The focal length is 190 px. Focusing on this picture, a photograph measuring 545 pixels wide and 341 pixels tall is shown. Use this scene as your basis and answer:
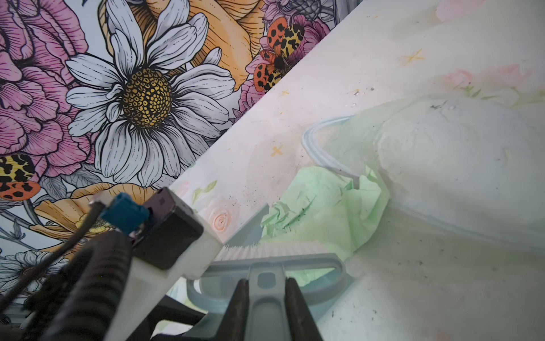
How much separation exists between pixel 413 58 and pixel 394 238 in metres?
0.235

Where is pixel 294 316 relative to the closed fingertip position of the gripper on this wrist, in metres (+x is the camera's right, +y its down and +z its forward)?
(0.010, -0.009, -0.031)

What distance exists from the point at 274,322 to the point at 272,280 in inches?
0.96

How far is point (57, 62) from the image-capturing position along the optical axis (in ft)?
0.917

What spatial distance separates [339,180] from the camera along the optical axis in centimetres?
21.5

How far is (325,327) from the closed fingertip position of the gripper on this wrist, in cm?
10.9

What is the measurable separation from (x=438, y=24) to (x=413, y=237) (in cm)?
29.1

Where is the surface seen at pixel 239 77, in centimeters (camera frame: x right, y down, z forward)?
(-5.9, -20.6, 40.7)

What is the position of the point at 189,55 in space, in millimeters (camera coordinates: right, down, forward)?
(-142, -213, 347)

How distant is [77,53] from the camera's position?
0.284 metres

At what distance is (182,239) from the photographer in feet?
0.345

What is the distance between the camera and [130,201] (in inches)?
3.76

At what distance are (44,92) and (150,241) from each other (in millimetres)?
373

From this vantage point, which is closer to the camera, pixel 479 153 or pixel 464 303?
pixel 464 303

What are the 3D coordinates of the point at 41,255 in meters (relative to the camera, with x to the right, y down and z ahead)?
(-0.487, 0.148, 0.409)

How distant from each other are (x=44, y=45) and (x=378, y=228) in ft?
1.564

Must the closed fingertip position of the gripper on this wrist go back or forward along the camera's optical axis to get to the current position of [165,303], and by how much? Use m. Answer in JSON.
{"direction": "forward", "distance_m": 0.059}

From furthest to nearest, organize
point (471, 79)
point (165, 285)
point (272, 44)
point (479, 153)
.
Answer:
point (272, 44) → point (471, 79) → point (479, 153) → point (165, 285)

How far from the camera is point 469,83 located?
0.205 meters

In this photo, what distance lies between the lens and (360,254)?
17.7 cm

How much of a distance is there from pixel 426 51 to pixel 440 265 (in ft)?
0.840

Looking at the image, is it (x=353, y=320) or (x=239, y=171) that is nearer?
(x=353, y=320)

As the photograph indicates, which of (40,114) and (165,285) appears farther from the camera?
(40,114)

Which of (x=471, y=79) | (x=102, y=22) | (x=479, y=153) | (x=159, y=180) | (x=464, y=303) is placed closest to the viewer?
(x=464, y=303)

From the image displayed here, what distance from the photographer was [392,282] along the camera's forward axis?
15.6 cm

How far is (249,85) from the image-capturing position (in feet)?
1.393

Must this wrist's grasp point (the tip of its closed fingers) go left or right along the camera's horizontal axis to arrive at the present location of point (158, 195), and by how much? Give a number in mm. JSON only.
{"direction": "left", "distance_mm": 64}
